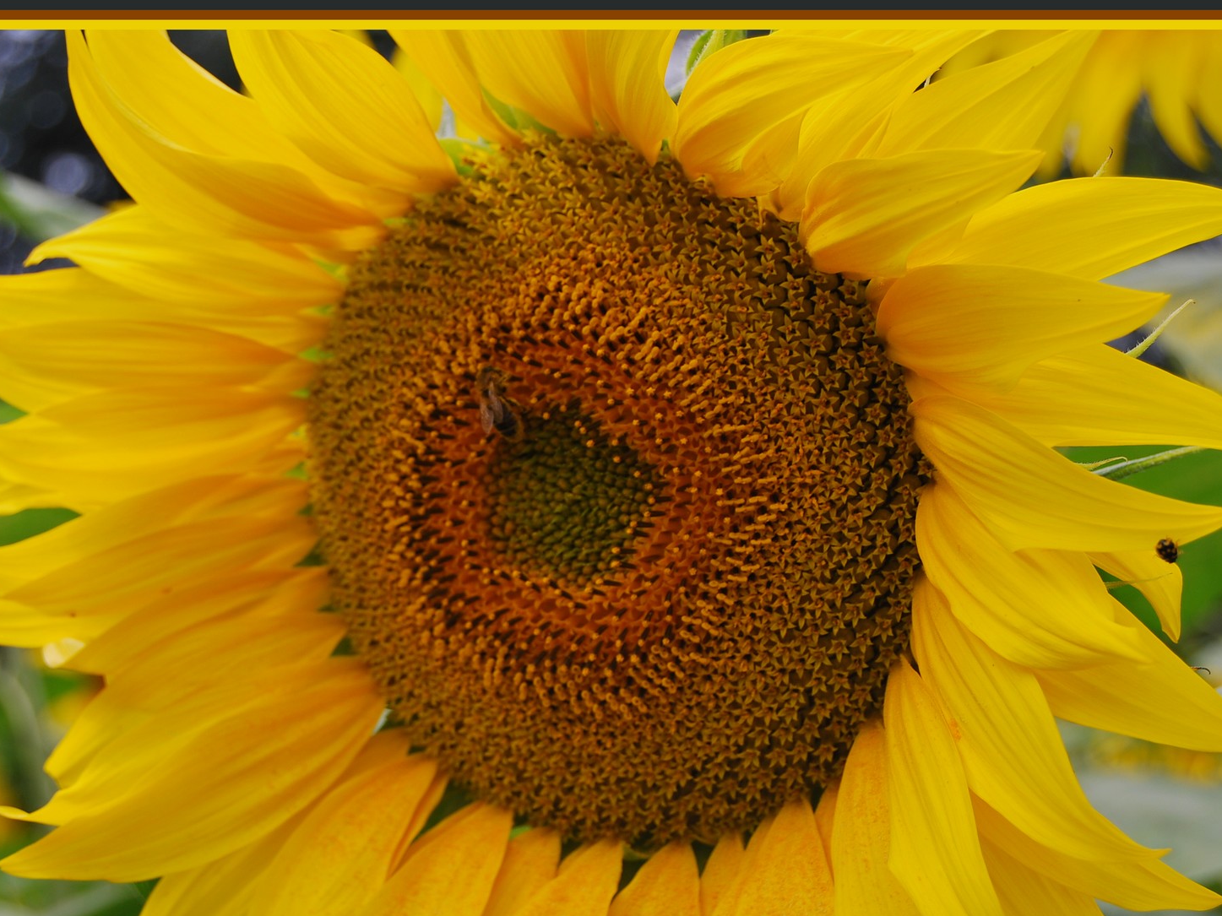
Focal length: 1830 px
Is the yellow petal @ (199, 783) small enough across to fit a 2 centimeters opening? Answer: No.
